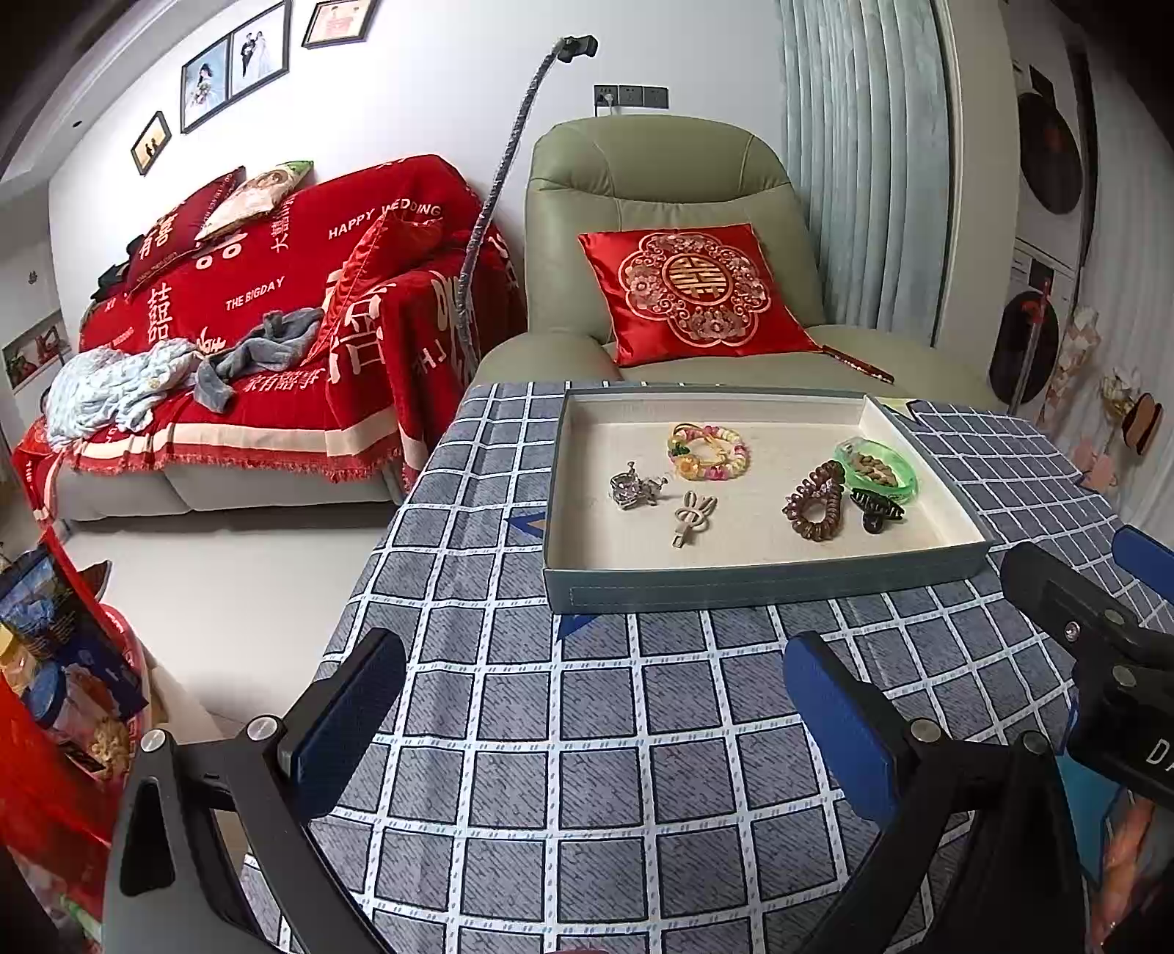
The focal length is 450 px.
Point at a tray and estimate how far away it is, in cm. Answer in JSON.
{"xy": [625, 428], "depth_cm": 38.8}
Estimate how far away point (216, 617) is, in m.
0.878
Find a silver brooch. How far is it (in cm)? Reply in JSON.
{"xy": [629, 492], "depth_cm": 29.9}
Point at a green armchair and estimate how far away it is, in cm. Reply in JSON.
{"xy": [609, 173], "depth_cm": 90.4}
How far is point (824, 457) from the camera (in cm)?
34.4
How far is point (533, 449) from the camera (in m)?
0.377
